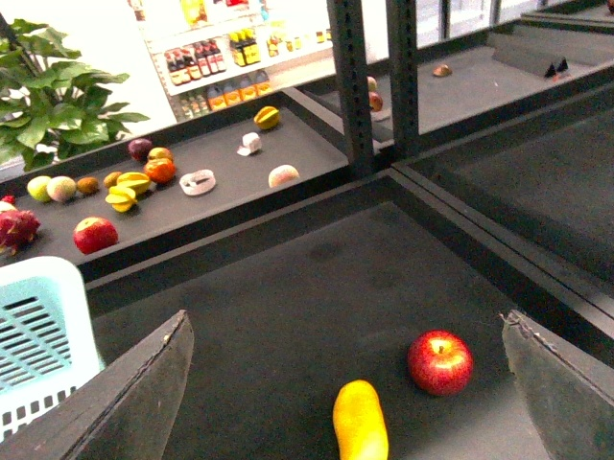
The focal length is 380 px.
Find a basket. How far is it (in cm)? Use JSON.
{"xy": [39, 325], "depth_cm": 39.8}
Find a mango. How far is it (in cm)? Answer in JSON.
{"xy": [359, 422], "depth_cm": 44.7}
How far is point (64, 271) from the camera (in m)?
0.343
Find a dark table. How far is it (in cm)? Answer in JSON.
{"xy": [287, 287], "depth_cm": 71.9}
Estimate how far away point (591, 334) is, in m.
0.484
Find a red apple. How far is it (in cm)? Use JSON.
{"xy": [440, 362], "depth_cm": 46.8}
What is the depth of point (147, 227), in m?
0.983
